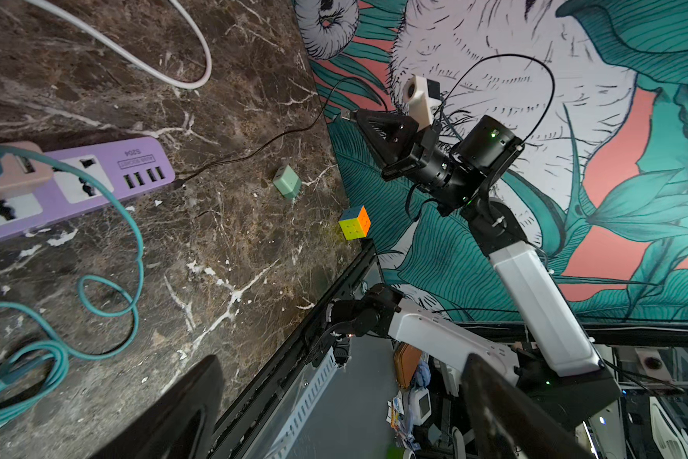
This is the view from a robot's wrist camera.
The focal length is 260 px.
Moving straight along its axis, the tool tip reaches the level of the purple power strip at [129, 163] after 19 centimetres.
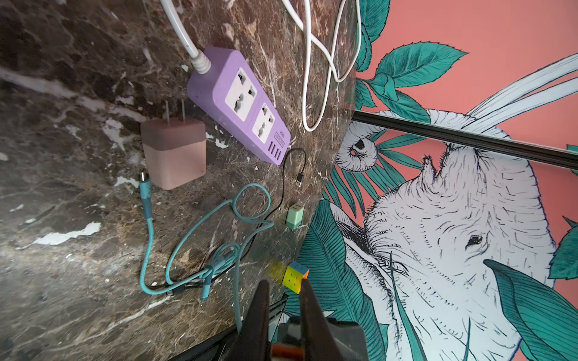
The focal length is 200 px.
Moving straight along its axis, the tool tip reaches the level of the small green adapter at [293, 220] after 32 centimetres.
